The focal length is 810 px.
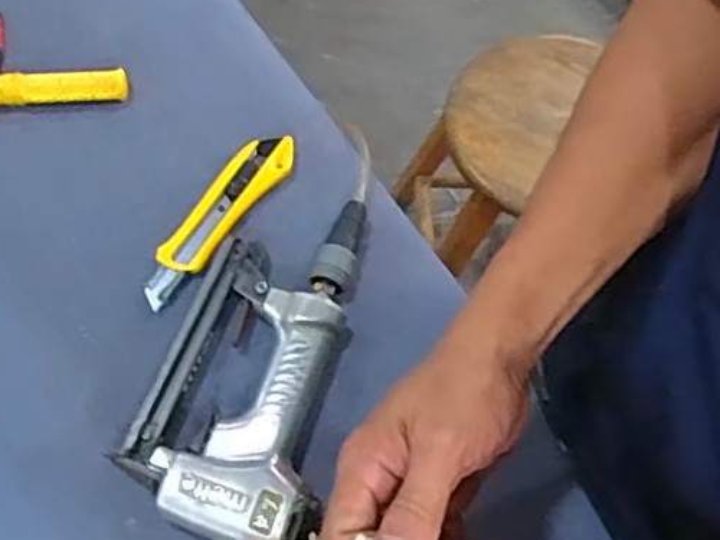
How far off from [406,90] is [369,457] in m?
1.284

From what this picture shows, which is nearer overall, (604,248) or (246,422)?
(604,248)

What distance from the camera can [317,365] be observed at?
0.538 metres

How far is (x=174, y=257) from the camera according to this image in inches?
22.67

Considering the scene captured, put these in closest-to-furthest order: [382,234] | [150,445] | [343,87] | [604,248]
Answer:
[604,248]
[150,445]
[382,234]
[343,87]

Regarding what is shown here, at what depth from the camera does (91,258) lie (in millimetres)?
585

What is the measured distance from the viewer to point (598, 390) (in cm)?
47.8

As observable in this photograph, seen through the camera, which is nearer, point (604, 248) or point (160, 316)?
point (604, 248)

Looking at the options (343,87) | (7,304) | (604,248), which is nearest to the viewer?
(604,248)

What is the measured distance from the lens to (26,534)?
1.639ft

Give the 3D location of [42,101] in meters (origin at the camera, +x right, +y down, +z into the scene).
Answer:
(-0.254, -0.135, 0.617)

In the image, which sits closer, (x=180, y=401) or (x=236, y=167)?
(x=180, y=401)

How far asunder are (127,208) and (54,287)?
0.274ft

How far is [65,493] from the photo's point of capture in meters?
0.512

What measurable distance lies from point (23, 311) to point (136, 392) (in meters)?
0.108

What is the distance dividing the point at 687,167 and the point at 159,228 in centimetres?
36.2

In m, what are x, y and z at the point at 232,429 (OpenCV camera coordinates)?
(-0.082, 0.102, 0.514)

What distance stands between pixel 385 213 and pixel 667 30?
11.07 inches

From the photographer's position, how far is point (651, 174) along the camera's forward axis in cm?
38.7

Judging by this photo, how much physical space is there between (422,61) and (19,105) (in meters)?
1.082

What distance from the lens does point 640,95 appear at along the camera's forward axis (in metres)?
0.380

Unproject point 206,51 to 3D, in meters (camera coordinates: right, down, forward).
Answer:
(-0.131, -0.188, 0.675)

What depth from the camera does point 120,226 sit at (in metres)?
0.597
